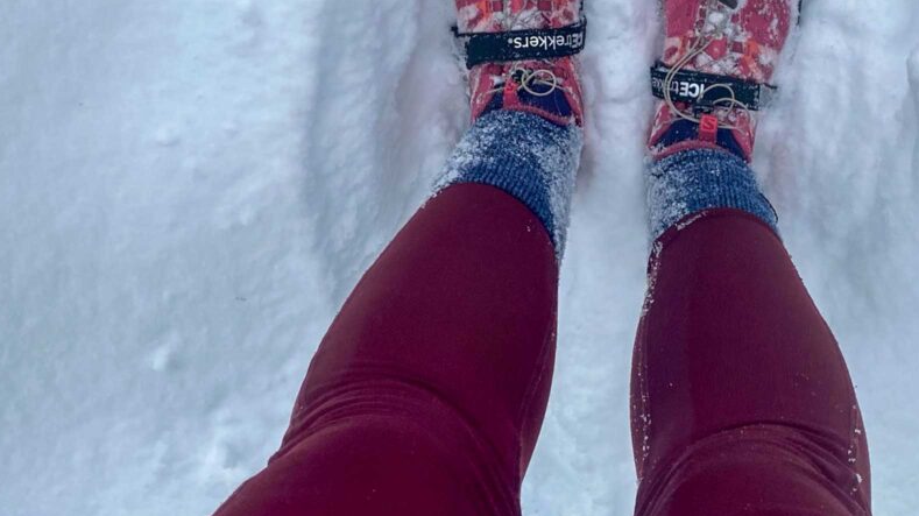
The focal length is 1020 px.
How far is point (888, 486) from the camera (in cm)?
77.3
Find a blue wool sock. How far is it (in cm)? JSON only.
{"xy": [521, 164], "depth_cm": 69.8}
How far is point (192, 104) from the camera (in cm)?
69.0
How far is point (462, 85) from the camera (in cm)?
82.8
